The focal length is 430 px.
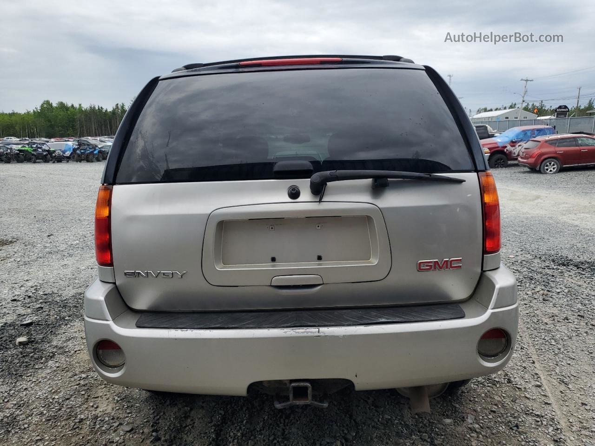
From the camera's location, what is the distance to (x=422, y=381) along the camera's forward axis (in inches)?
73.5

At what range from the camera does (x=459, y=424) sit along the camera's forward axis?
239 centimetres

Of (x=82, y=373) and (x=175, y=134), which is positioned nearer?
(x=175, y=134)

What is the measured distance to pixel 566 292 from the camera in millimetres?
4359

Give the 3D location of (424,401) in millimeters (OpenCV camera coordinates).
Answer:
(625, 876, 2129)

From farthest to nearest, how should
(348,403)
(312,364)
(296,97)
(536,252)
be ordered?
(536,252) > (348,403) > (296,97) > (312,364)

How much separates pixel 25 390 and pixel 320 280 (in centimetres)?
221

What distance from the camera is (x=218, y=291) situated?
76.8 inches

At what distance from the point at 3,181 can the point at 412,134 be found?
19971mm

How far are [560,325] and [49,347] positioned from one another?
4.13 metres

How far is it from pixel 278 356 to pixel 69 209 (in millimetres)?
10501

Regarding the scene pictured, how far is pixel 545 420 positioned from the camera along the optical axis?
241 cm

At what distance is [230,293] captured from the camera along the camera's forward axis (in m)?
1.95

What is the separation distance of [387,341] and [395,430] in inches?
34.2

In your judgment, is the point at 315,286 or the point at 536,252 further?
the point at 536,252

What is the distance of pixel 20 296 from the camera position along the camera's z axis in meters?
4.49

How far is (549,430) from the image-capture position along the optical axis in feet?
7.63

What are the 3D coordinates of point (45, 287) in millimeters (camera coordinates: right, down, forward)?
(-2748, 708, 4730)

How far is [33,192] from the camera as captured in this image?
14.1 meters

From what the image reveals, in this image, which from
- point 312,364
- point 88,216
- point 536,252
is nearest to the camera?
point 312,364

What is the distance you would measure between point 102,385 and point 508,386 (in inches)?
103

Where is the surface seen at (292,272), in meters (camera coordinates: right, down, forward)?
(-0.02, 0.22, 1.92)

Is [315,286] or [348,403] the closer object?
[315,286]
